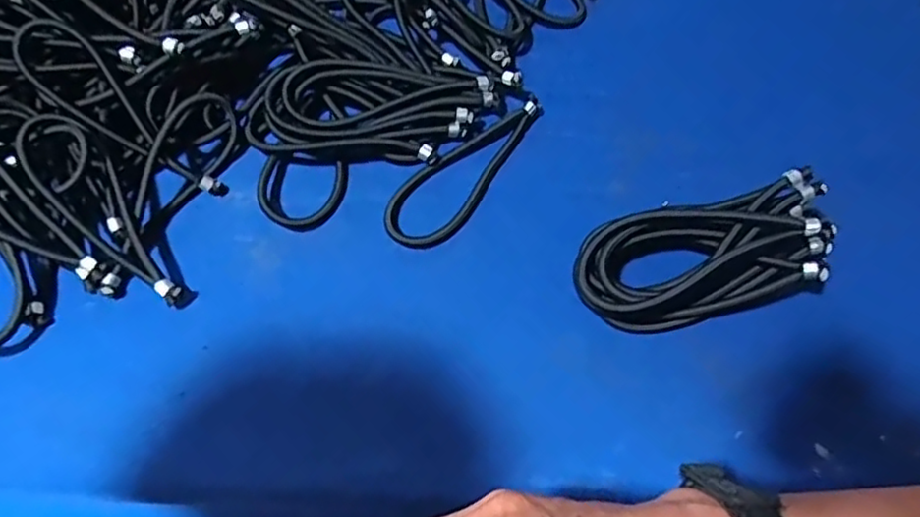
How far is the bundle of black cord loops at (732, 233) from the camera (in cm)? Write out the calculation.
Endpoints: (576, 294), (836, 226)
Actual span ≈ 19.1 cm
Span in pixels = sqrt((836 - 576)^2 + (294 - 226)^2) = 269 px
Focal length ≈ 640 px
Distance from the camera = focal length * actual span / span in pixels = 640 * 19.1 / 269 = 45.4 cm
